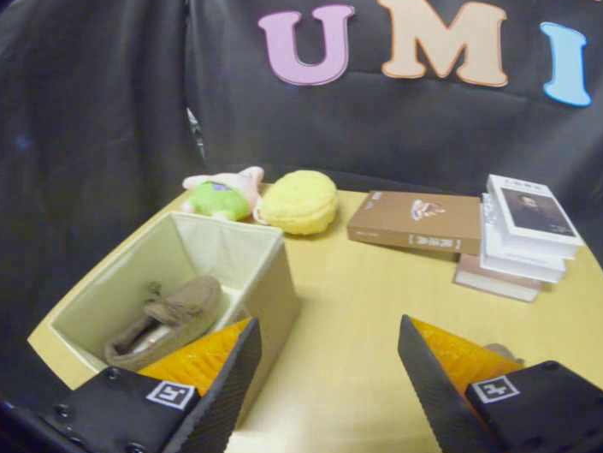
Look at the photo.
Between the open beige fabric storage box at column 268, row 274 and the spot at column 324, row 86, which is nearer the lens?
The open beige fabric storage box at column 268, row 274.

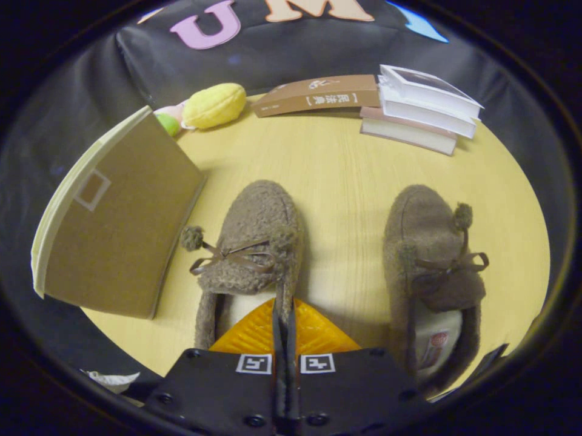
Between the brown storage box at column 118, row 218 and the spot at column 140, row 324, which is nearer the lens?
The brown storage box at column 118, row 218.

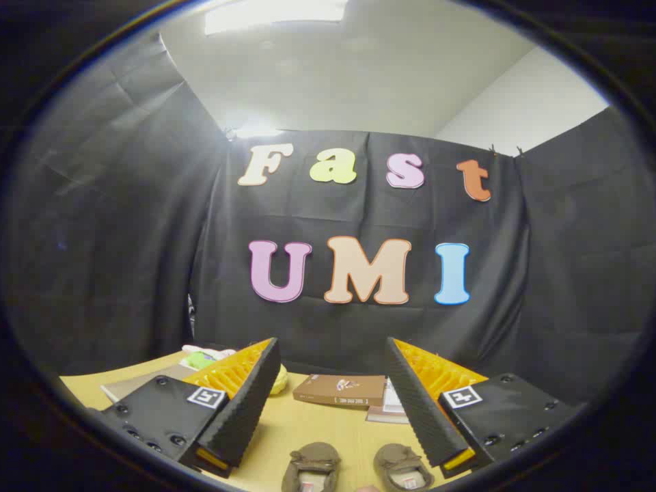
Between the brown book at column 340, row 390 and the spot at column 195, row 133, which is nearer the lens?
The brown book at column 340, row 390.

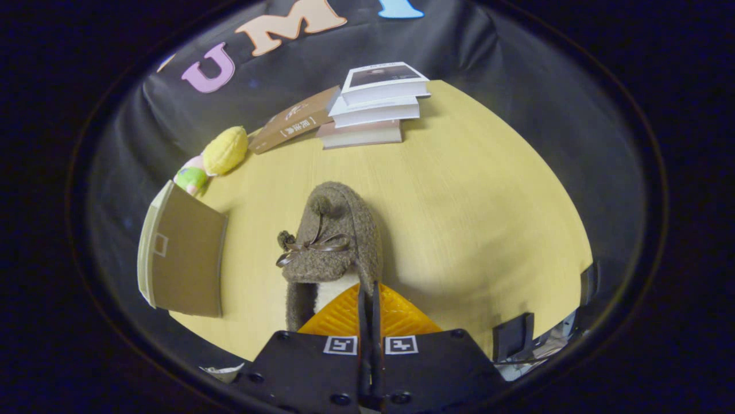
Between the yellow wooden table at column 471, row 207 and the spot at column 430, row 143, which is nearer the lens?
The yellow wooden table at column 471, row 207.

